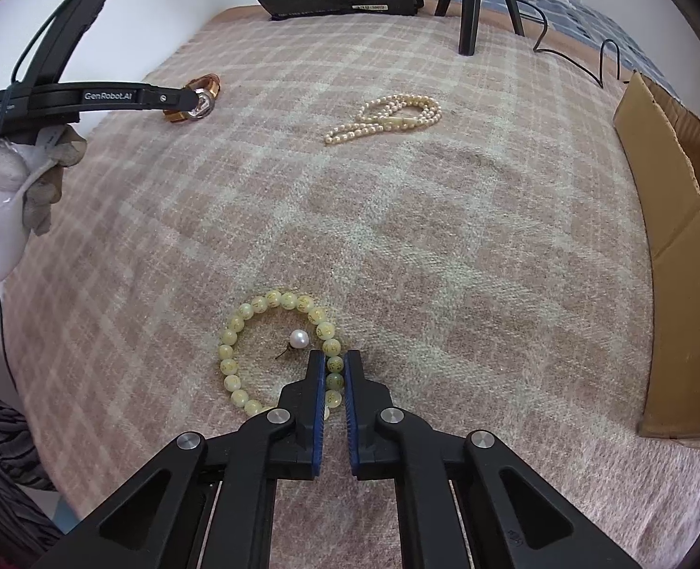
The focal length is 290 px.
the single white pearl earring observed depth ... 122mm
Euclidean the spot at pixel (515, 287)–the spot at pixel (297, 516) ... 140mm
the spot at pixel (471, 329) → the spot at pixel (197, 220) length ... 163mm
